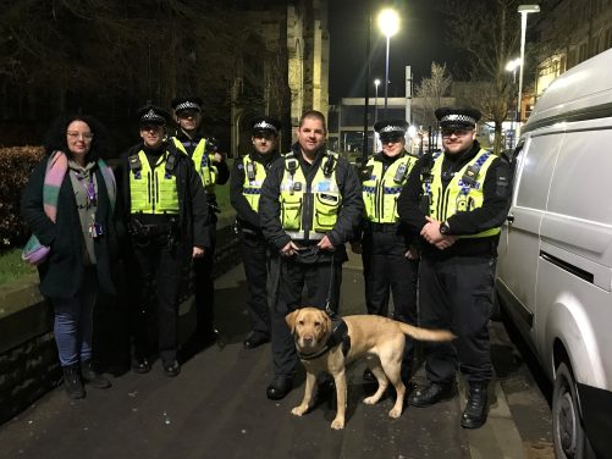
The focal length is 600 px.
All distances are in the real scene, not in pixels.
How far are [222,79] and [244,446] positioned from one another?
15.9 metres

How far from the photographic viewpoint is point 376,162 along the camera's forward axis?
17.0ft

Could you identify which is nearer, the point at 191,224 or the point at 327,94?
the point at 191,224

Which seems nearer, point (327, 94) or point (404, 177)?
point (404, 177)

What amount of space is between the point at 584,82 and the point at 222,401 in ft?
11.0

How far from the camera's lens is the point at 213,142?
588cm

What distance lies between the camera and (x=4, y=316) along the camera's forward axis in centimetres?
386

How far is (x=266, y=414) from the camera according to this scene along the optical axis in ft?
14.1

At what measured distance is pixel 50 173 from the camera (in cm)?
410

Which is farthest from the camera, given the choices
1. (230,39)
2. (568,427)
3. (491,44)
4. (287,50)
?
(287,50)

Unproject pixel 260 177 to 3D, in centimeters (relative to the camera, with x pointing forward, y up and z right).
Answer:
(561, 49, -42)

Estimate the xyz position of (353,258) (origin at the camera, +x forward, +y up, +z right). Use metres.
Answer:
(10.92, -0.52, 0.86)

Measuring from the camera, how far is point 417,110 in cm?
5797

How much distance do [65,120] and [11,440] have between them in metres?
2.19

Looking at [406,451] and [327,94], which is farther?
[327,94]

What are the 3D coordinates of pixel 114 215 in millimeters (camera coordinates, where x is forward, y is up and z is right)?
(4533, 107, -1464)

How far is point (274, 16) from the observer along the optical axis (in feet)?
142

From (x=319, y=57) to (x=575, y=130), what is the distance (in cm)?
5522

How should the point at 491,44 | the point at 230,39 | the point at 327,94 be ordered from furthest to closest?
the point at 327,94 > the point at 491,44 > the point at 230,39

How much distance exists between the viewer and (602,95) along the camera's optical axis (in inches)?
132

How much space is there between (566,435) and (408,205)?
68.7 inches

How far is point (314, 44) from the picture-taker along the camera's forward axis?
55555 mm

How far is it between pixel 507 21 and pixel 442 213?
25.1 meters
